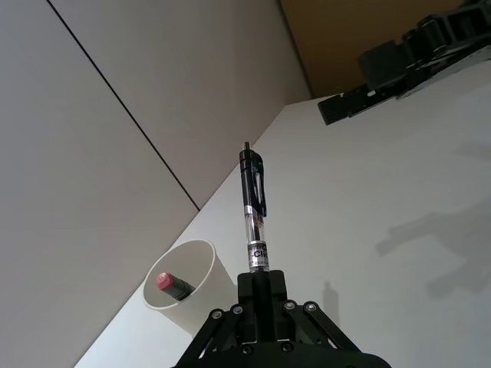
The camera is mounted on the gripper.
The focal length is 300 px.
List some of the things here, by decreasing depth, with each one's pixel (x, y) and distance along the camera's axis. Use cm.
white cup: [197, 262]; 35.0 cm
red-tipped black marker: [177, 288]; 25.8 cm

